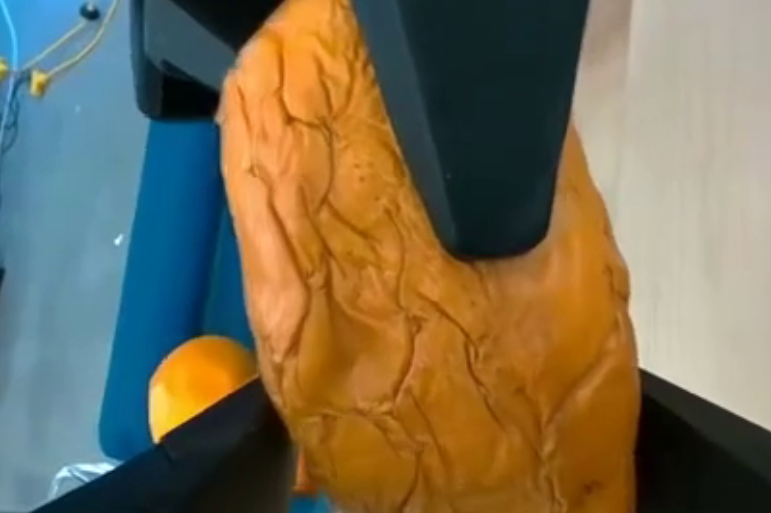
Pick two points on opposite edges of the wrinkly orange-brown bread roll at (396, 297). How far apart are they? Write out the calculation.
Physical span ≈ 4.7 cm
Endpoints: (253, 329), (618, 250)
Span in pixels = sqrt((618 - 253)^2 + (329 - 250)^2) = 373 px
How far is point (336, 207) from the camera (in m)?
0.074
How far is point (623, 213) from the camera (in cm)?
30.8
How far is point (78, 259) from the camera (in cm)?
204.3
